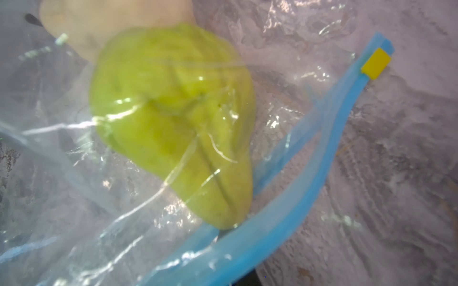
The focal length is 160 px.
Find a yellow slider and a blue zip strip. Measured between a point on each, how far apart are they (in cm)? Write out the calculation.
Yellow slider: pixel (375, 63), depth ≈ 8.9 cm
Blue zip strip: pixel (327, 155), depth ≈ 9.5 cm
Gap across the image ≈ 5.3 cm
Depth gap = 9.5 - 8.9 = 0.6 cm
Distance = sqrt(gap across the image^2 + depth gap^2) = sqrt(5.3^2 + 0.6^2) = 5.3 cm
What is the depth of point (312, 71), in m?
0.10
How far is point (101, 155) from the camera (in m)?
0.14
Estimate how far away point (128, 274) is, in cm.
12.1
